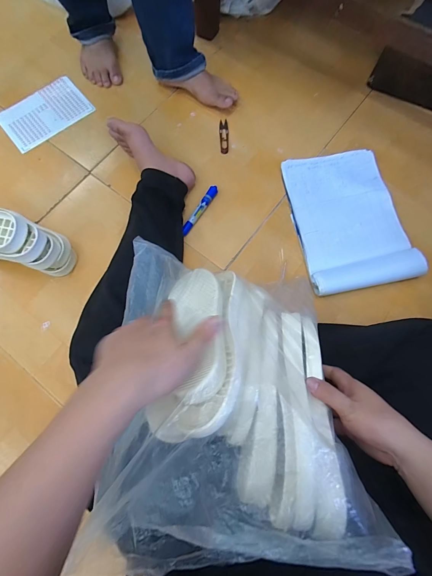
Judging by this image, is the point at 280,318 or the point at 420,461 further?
the point at 280,318

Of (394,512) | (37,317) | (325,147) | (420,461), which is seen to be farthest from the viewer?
(325,147)

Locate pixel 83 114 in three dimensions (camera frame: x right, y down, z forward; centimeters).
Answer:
(-33.4, -43.7, 69.8)

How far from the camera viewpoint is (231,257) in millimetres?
599

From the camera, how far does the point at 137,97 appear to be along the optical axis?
715 mm

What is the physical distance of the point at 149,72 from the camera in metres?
0.72

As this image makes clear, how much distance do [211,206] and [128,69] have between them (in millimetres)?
462

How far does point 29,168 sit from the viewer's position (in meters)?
0.66

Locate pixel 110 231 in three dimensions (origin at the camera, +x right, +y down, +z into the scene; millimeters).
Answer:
(-236, -125, 619)

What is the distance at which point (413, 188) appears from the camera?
0.64 meters

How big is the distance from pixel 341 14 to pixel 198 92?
0.32m

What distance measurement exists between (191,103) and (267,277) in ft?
1.61

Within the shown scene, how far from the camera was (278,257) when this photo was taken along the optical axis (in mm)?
593

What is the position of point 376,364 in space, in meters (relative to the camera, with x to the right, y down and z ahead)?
(0.257, 0.123, 0.446)

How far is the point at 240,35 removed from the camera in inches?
30.32

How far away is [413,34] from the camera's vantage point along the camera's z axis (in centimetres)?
50.9

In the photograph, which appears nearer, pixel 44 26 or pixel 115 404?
pixel 115 404

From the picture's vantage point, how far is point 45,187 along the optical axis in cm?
65.0

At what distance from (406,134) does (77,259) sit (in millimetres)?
821

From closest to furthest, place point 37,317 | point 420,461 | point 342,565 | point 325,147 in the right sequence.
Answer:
point 342,565
point 420,461
point 37,317
point 325,147

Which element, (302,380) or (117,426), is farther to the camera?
(302,380)

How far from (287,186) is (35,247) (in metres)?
0.54

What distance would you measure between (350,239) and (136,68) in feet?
2.31
